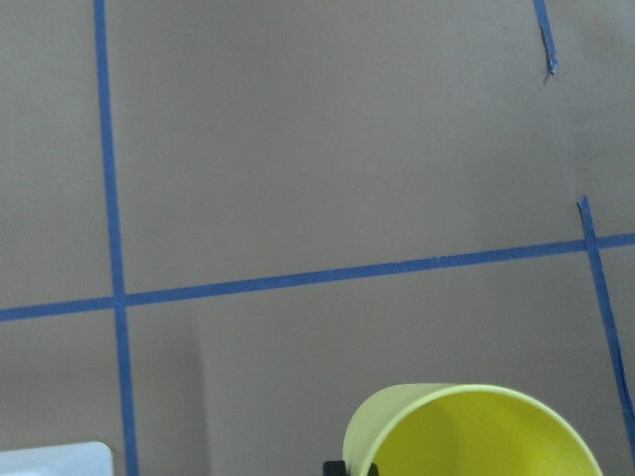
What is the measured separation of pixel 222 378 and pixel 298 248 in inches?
5.03

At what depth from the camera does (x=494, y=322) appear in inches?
15.62

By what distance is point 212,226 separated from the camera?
1.348 feet

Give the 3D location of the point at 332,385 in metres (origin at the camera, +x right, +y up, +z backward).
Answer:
(0.013, -0.122, -0.390)

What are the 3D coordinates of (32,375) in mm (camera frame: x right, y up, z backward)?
(-244, -115, -393)

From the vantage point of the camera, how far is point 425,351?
0.394 m

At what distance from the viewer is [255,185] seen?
41.6cm

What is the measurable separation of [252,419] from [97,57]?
361 millimetres

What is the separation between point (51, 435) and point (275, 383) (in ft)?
0.633

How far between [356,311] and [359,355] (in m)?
0.037

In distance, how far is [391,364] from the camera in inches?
15.44

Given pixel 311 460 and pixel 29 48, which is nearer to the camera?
pixel 311 460

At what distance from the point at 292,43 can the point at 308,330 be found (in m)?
0.267

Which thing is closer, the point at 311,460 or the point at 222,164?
the point at 311,460

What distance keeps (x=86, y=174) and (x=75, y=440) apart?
23.1 centimetres

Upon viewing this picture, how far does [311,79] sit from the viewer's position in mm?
430

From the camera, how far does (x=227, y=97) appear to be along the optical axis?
428mm

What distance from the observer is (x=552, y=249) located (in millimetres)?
406

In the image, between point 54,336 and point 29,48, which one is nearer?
point 54,336

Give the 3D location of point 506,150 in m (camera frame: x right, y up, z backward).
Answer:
(0.171, 0.082, -0.419)

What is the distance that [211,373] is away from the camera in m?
0.392
